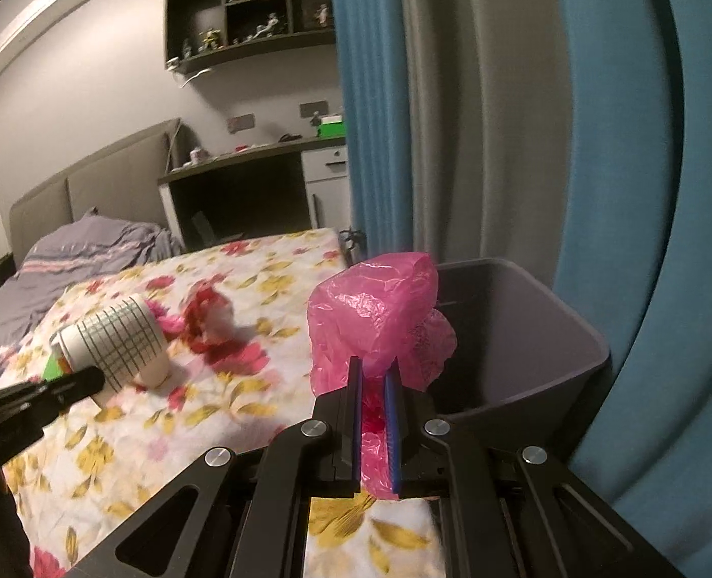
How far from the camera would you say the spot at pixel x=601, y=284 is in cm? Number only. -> 24.7
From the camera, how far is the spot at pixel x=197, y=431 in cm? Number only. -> 25.7
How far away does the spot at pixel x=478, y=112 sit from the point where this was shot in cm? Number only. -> 36.1
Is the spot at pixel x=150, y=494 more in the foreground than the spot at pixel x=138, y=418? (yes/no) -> yes
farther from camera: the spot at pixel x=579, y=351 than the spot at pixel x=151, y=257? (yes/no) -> no
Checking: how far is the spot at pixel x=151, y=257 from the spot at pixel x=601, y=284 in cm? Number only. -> 156.2
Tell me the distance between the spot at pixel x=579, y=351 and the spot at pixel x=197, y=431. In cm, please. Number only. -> 40.7
